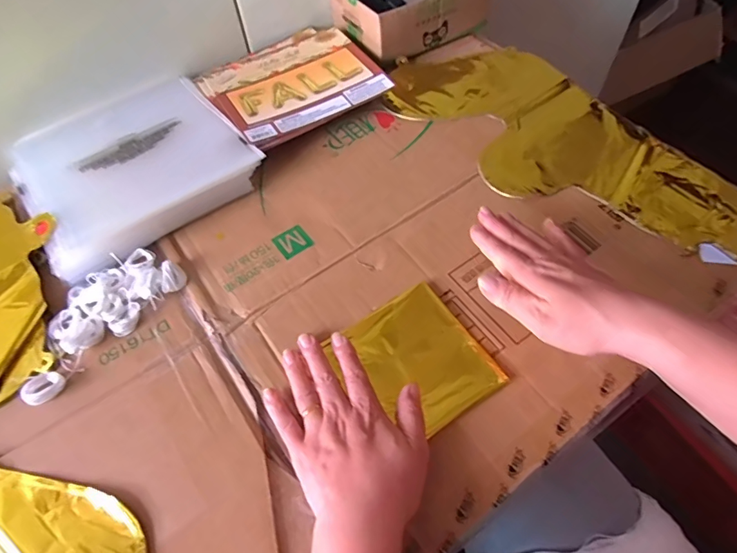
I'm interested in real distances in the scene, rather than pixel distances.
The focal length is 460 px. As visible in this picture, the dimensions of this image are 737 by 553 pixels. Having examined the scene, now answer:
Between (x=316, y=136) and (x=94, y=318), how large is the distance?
31.3 cm

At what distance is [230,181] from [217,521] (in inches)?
12.94

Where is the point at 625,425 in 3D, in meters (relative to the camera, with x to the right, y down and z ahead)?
(0.377, 0.219, 0.678)

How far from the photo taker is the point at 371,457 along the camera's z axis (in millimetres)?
321

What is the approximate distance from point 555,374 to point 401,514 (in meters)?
0.180

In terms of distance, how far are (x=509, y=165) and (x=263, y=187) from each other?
27.5cm

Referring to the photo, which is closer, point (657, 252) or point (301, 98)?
point (657, 252)

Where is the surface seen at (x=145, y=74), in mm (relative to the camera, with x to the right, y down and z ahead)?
(-334, -302, 691)

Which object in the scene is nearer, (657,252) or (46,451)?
(46,451)

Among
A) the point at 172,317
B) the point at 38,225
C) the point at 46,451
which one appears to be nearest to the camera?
the point at 46,451

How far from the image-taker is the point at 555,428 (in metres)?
0.367

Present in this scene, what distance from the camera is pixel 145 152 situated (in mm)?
525

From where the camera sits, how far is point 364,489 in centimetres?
30.1

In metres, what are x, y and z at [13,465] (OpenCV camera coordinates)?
(-0.281, 0.149, 0.364)

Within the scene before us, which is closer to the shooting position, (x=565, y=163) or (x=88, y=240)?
(x=88, y=240)

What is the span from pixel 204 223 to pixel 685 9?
1.790m

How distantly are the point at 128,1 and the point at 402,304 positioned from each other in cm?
59.8

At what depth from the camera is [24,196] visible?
510 millimetres

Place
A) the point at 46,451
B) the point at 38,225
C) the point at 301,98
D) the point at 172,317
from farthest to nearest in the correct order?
the point at 301,98
the point at 38,225
the point at 172,317
the point at 46,451

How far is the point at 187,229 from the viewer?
491 mm

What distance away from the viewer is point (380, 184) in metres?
0.505

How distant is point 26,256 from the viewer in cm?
45.9

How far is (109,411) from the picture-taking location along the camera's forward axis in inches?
15.12
